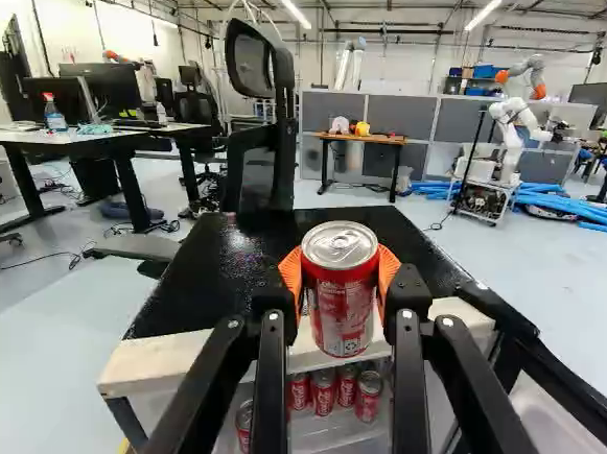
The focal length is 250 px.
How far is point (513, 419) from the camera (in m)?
0.083
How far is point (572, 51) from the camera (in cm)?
602.8
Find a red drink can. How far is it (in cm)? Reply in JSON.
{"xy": [371, 385], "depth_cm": 51.9}
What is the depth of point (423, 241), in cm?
49.3
